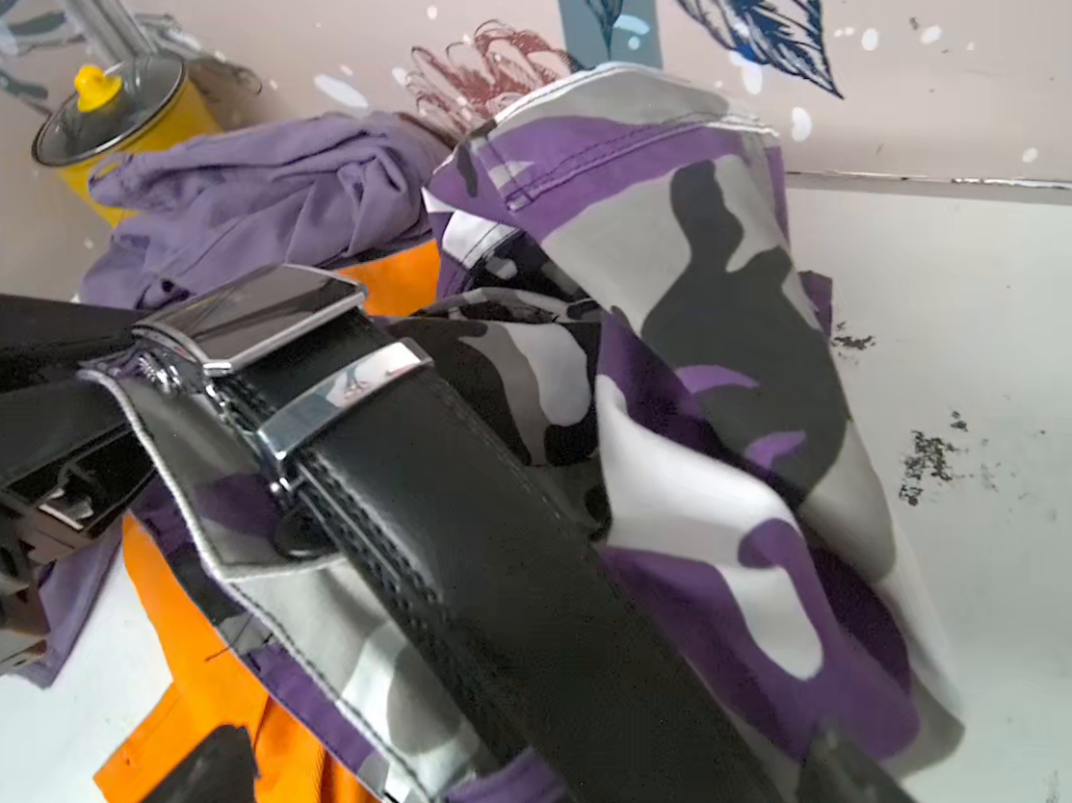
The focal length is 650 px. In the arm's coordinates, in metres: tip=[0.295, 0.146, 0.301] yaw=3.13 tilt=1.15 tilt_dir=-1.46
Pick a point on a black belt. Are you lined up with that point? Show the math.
Black belt: pixel (558, 667)
Spot straight below the gripper: (576, 797)
Error right in the image ≈ -0.001 m
Error up in the image ≈ 0.020 m
Image right, in the arm's axes = (cos(yaw), sin(yaw)) = (cos(3.13), sin(3.13)) = (-1.000, 0.012)
Image up, in the arm's axes = (-sin(yaw), cos(yaw)) = (-0.012, -1.000)
Move = error right × image right + error up × image up = -0.001 × (-1.000, 0.012) + 0.020 × (-0.012, -1.000) = (0.001, -0.020) m
Goal = tip + move = (0.295, 0.146) + (0.001, -0.020) = (0.296, 0.126) m
Length of the move = √(0.001² + (-0.020)²) = 0.02002 m
Lined up (within 0.02 m)? 0.02002 ≥ 0.02, so no
